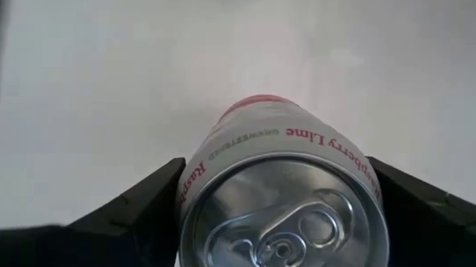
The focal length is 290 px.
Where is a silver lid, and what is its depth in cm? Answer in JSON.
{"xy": [281, 226], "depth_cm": 7.2}
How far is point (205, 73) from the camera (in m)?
0.275
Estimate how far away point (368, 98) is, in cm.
30.4
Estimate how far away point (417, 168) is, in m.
0.314
